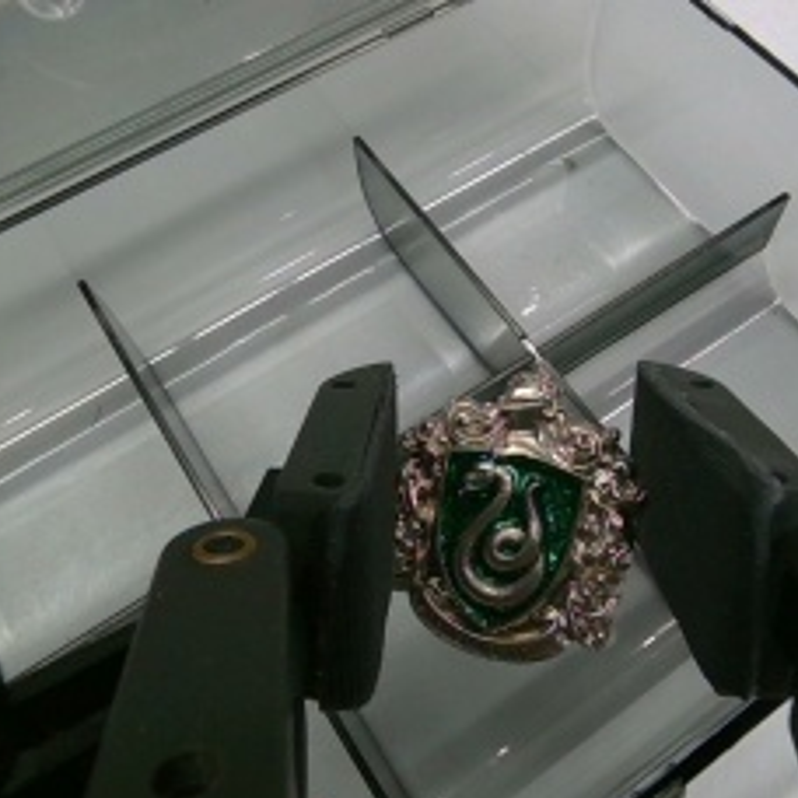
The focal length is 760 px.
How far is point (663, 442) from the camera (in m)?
0.10
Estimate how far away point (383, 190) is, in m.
0.15
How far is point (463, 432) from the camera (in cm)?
9.5
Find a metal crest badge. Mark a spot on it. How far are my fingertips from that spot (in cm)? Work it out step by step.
Where the fingertips would meet: pixel (530, 434), depth ≈ 11.2 cm
Metal crest badge: pixel (519, 495), depth ≈ 9.0 cm
Ahead = object depth - fingertip depth = 9.0 - 11.2 = -2.2 cm
Right of the fingertips ≈ -0.3 cm
Down from the fingertips ≈ 0.7 cm
Distance = √(ahead² + right² + down²) = √((-2.2)² + (-0.3)² + 0.7²) = 2.3 cm
